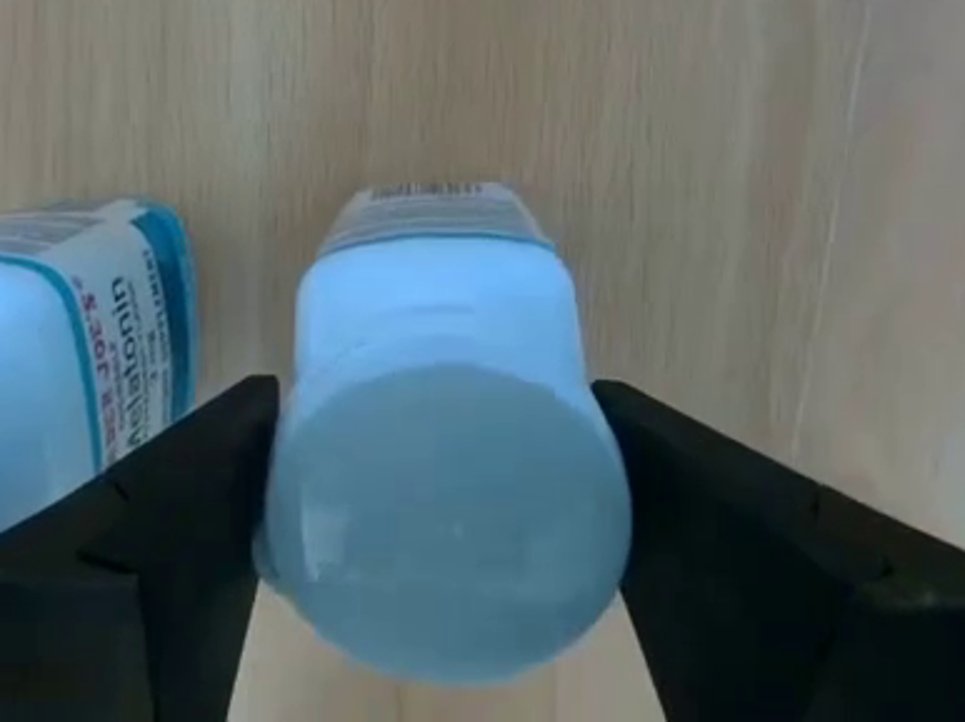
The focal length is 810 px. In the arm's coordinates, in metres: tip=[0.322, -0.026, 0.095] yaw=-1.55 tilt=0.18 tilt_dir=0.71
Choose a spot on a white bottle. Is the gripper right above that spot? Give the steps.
White bottle: at (443, 398)
Where the gripper would land: (436, 421)
Gap right in the image ≈ 0.001 m
Gap up in the image ≈ 0.013 m
Image right, in the arm's axes = (cos(yaw), sin(yaw)) = (cos(-1.55), sin(-1.55)) = (0.021, -1.000)
Image up, in the arm's axes = (-sin(yaw), cos(yaw)) = (1.000, 0.021)
Move = gap right × image right + gap up × image up = 0.001 × (0.021, -1.000) + 0.013 × (1.000, 0.021) = (0.013, -0.001) m
Goal = tip + move = (0.322, -0.026) + (0.013, -0.001) = (0.335, -0.027) m
Length of the move = √(0.013² + (-0.001)²) = 0.013 m
Lined up (within 0.02 m)? 0.013 < 0.02, so yes
